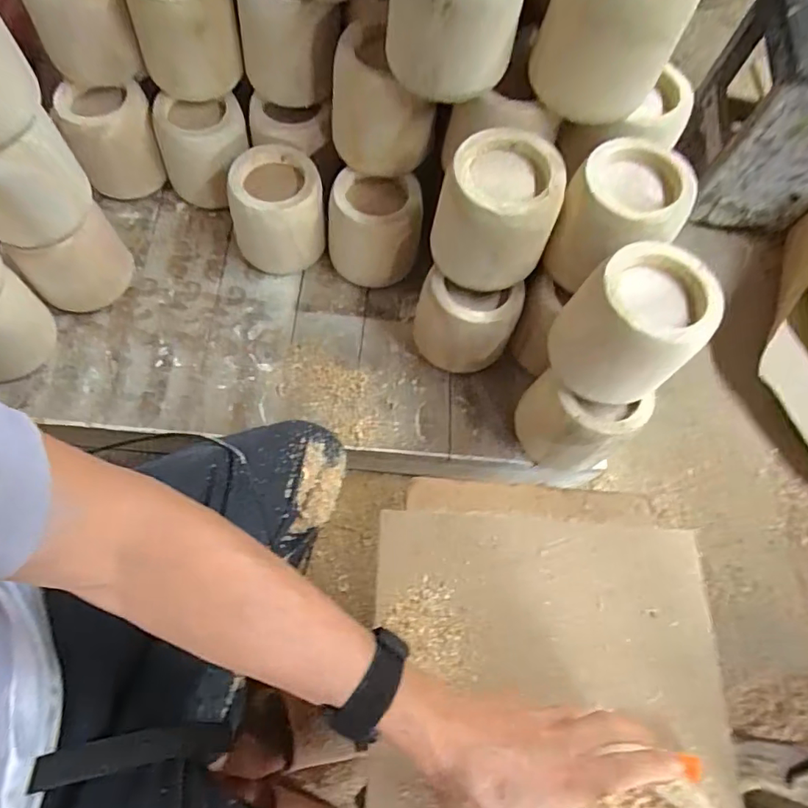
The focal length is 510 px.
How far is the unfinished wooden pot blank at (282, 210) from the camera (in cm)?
78.7
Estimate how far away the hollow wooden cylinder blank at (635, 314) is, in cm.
55.7
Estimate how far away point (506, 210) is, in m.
0.544
